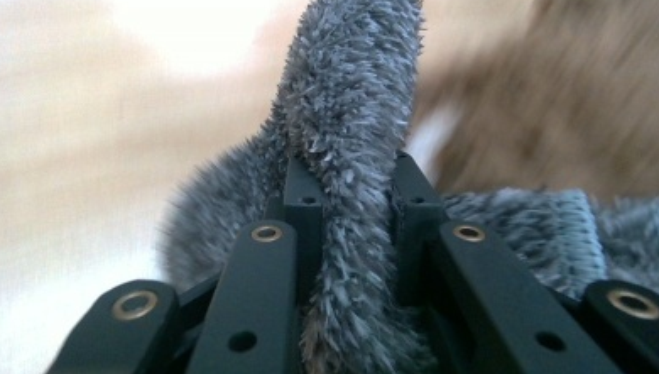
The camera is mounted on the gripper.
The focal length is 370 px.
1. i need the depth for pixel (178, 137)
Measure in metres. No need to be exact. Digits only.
0.19
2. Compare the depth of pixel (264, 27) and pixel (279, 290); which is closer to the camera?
pixel (279, 290)
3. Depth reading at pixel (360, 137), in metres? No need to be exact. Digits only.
0.09
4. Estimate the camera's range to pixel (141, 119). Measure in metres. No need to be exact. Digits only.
0.19
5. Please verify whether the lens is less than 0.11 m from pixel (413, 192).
yes
